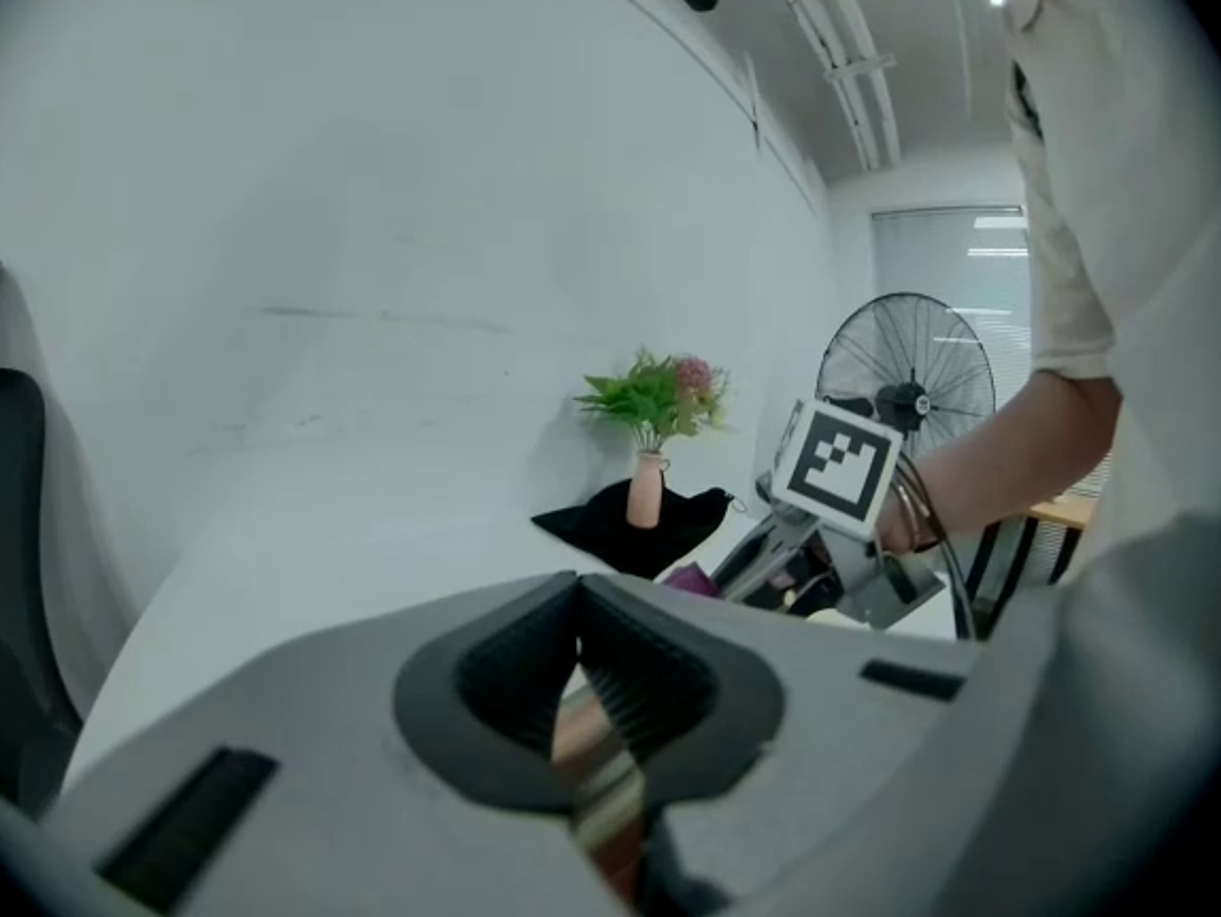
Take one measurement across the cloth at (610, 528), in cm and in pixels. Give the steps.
Physical size ~ 29.5 cm
Edge pixels: (534, 523), (708, 535)
Size in the image = sqrt((708 - 534)**2 + (535 - 523)**2) = 174 px
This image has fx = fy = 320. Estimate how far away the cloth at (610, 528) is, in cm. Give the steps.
Distance from the camera = focal length * physical size / size in the image = 320 * 29.5 / 174 = 54.3 cm
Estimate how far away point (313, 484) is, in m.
0.331
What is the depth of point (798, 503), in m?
0.164
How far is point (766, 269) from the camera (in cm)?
106.7
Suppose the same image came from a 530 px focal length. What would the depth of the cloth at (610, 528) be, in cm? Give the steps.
Distance from the camera = focal length * physical size / size in the image = 530 * 29.5 / 174 = 89.9 cm
